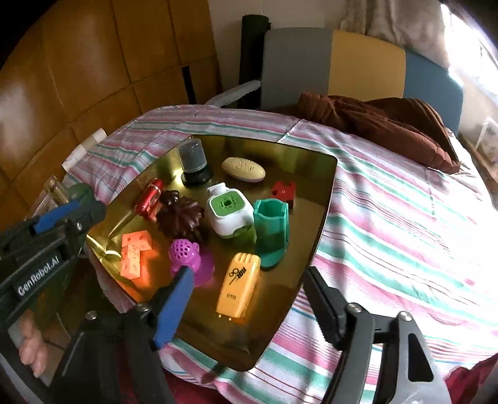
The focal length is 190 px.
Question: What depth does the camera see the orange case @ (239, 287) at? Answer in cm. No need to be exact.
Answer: ~16 cm

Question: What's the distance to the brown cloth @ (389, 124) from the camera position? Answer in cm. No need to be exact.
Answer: ~33 cm

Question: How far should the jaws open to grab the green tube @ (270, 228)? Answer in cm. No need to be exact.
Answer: ~4 cm

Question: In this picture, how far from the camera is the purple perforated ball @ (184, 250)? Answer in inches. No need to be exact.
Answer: ~7 in

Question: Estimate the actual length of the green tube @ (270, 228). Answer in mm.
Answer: ~74 mm

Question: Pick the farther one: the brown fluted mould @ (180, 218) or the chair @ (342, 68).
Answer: the chair

